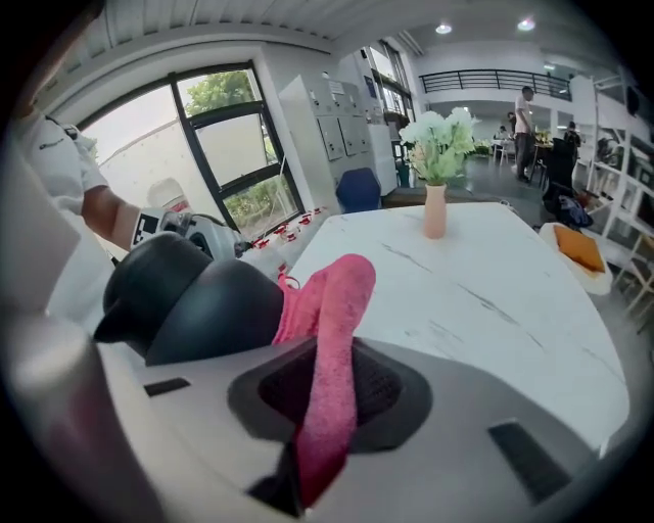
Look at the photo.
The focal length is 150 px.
In this image, which is closer: the spot at [411, 335] or the spot at [370, 160]? That's the spot at [411, 335].
Along the viewing direction, how far away is the spot at [267, 199]? Approximately 1.8 m.
Guess how far the spot at [376, 192] is from the lens. 1.3 m.
Find the depth of the spot at [248, 163]. 1.6 m.
Tell me how far into the scene the spot at [383, 158] sits, measured from the camera. About 2.0 m.
